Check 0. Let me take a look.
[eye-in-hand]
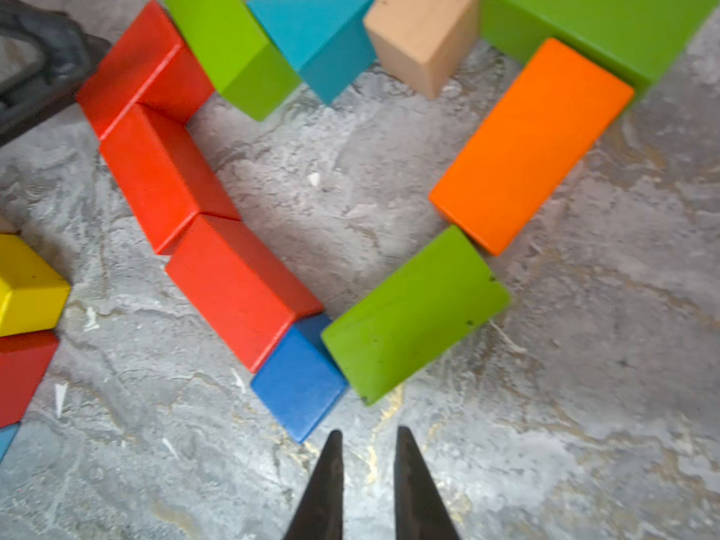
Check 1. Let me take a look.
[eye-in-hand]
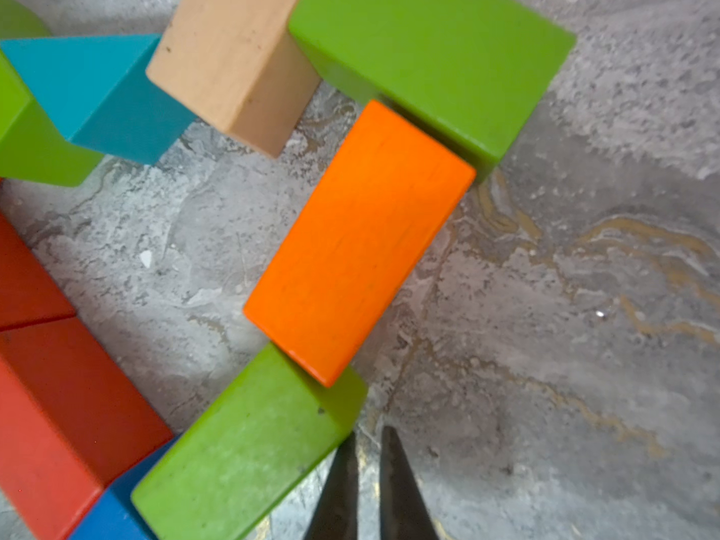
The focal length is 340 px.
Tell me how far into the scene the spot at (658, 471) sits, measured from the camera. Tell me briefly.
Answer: 95mm from the camera.
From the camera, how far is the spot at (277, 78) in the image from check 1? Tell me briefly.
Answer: About 91mm from the camera.
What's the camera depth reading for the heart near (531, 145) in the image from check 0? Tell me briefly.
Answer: I'd estimate 104mm.
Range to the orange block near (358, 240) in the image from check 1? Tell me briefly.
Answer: 81mm.
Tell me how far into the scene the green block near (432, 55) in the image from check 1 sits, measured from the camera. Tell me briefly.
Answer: 75mm from the camera.
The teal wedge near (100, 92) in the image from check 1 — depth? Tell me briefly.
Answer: About 96mm.
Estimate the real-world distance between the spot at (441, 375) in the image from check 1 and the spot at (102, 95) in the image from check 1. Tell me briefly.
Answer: Roughly 124mm in a straight line.
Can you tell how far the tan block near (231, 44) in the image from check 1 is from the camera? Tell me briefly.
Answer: 86mm or so.
